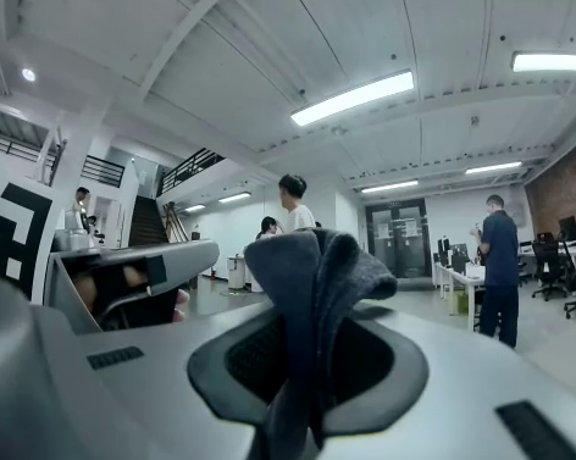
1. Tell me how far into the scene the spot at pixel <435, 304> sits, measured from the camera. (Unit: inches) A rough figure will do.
108in.
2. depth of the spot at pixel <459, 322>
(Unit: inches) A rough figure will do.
71in.
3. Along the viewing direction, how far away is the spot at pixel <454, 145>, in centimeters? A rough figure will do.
215cm.
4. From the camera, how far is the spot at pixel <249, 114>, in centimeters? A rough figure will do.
207cm.
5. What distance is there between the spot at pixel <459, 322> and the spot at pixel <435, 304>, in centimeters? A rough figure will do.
101cm.
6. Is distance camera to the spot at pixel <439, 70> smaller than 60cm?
No.
